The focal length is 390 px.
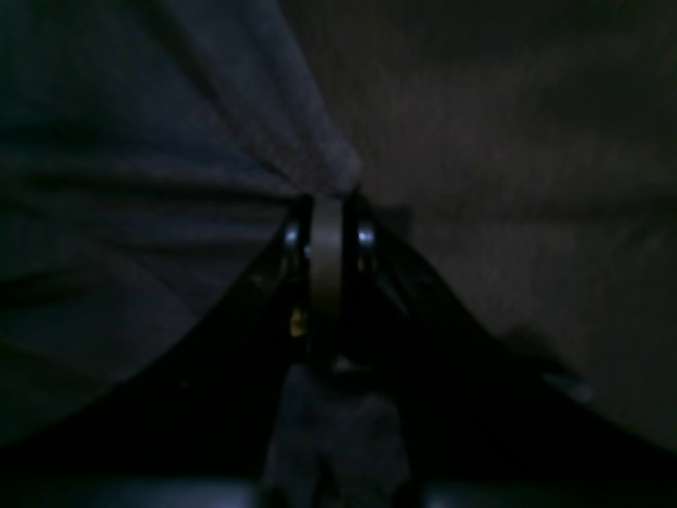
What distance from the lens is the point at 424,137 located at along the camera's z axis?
0.13 metres

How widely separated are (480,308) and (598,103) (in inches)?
3.22

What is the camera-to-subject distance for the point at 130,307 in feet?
0.47

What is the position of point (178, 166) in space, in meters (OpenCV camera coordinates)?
(-0.051, -0.028, 0.124)

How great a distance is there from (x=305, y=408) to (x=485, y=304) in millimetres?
77

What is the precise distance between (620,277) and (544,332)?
35 millimetres

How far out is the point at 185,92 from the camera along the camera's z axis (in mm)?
123

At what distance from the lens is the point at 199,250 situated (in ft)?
0.43

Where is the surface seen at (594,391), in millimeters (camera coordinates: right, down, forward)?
(103, 55, 155)

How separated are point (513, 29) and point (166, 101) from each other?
11.5 centimetres

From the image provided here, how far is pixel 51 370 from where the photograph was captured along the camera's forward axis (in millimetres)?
146

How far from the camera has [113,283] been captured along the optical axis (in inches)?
5.53

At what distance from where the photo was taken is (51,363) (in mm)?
146

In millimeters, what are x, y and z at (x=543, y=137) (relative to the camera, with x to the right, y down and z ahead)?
(71, -40, 134)

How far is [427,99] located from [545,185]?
5.2cm

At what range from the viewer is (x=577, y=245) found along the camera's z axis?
143 mm

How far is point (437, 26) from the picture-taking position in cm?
12.6

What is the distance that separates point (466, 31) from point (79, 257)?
151 mm
